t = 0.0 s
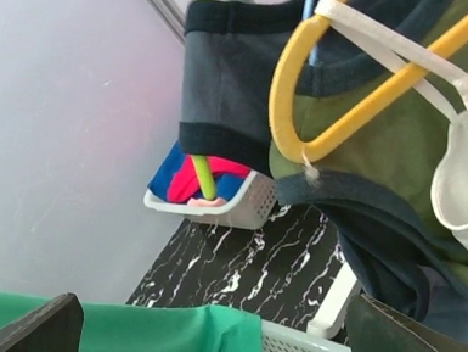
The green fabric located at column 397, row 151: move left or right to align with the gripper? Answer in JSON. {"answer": "left"}
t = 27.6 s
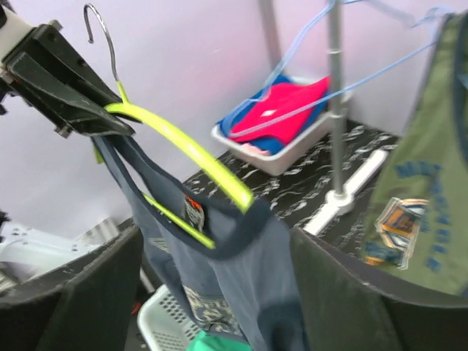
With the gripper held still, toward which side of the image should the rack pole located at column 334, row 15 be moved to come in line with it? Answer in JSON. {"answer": "left"}
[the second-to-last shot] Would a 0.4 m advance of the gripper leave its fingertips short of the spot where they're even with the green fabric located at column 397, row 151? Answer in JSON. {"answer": false}
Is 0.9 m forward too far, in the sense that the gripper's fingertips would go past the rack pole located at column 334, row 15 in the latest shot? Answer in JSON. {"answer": true}
